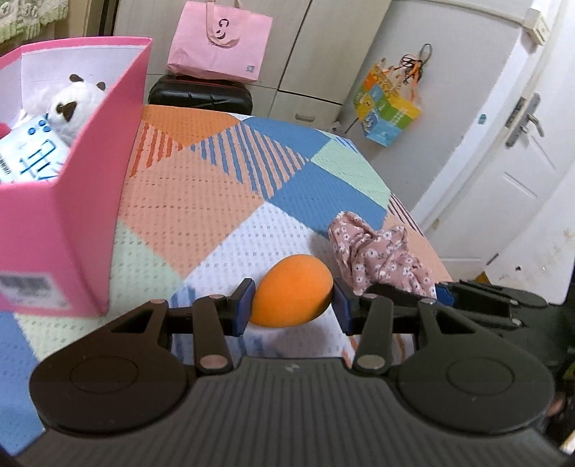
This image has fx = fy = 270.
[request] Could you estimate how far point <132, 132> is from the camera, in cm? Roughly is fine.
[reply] About 24 centimeters from the camera.
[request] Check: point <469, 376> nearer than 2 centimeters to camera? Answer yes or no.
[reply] no
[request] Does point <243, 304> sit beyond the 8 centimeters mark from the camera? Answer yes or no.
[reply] yes
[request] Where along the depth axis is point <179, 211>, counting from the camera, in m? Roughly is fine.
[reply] Estimated at 0.22 meters.
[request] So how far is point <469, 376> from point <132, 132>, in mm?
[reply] Roughly 317 millimeters in a straight line.
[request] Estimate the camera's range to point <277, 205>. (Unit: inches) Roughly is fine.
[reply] 11 inches, roughly.
